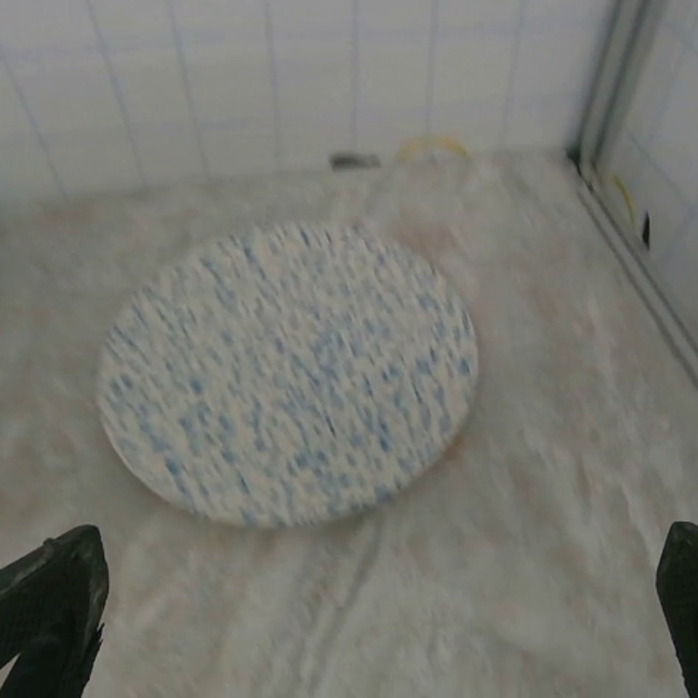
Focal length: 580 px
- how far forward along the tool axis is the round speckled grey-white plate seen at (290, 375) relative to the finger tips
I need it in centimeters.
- ~26.7 cm
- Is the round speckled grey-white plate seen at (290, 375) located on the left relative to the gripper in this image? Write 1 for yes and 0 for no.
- 1
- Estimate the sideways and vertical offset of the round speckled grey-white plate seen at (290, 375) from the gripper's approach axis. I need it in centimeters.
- left 6.0 cm, down 11.3 cm
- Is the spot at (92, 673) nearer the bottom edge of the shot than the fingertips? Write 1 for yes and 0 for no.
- 1
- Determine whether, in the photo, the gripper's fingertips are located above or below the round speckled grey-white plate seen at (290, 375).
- below
